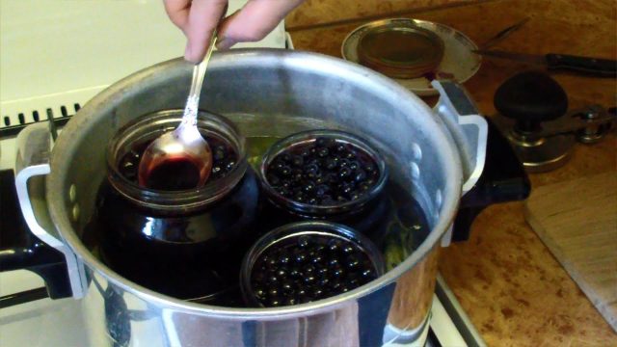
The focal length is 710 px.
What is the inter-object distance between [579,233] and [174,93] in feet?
1.12

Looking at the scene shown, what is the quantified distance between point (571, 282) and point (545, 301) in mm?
32

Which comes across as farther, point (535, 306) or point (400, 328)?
point (535, 306)

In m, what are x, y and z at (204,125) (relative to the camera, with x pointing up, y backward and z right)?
(0.03, -0.50, -0.07)

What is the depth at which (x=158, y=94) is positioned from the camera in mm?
510

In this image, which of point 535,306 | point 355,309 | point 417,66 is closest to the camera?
point 355,309

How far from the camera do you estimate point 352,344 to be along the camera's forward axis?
0.38 meters

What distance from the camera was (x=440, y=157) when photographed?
0.44m

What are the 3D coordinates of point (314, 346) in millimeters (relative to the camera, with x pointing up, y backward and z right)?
(-89, -366, 3)

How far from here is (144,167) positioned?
48 centimetres

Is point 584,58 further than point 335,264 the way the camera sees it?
Yes

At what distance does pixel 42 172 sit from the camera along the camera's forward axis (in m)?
0.38

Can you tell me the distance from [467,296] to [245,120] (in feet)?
0.72

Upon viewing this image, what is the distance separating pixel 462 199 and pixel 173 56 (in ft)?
0.94

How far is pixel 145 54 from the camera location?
1.95 feet

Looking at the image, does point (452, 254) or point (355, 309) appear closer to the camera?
point (355, 309)

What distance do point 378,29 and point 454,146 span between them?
34 centimetres

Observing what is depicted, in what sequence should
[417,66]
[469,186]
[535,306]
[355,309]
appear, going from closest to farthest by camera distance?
[355,309]
[469,186]
[535,306]
[417,66]

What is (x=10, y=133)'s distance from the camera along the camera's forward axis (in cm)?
59

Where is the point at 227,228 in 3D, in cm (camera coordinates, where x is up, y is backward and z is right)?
(-4, -45, -5)

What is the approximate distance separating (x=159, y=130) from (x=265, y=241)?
0.39ft

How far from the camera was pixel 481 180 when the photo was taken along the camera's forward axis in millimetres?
451

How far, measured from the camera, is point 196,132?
49 cm
